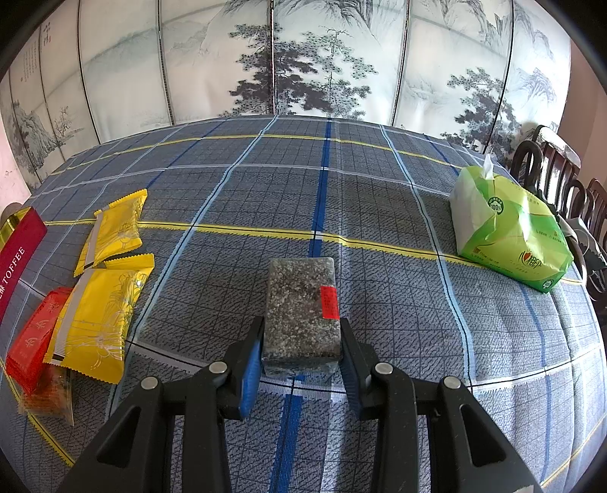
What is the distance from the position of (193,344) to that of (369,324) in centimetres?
10.3

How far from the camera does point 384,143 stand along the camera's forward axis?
12.54 inches

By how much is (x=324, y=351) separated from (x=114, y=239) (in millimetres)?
183

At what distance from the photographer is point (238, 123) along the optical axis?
37.4 centimetres

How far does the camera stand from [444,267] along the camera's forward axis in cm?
15.7

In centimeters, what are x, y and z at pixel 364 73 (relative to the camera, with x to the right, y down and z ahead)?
(24.6, -70.7, 63.4)

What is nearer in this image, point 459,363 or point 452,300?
point 459,363

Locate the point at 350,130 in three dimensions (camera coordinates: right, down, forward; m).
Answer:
(0.088, -0.228, 0.349)

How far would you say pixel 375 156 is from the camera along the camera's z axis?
0.918ft

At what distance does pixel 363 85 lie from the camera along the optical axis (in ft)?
2.214

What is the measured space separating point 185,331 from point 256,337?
0.194 ft

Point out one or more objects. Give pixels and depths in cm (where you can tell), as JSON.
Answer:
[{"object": "painted folding screen", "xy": [304, 57]}, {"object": "green tissue pack", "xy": [512, 228]}, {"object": "red packet", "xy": [32, 341]}, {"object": "red label", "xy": [330, 303], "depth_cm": 10.6}]

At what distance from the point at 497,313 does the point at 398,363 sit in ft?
0.328

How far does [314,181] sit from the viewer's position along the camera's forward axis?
0.227 metres

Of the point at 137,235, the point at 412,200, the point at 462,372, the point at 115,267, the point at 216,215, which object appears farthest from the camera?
the point at 412,200

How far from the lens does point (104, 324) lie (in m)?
0.105

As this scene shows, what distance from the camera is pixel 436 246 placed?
6.78 inches
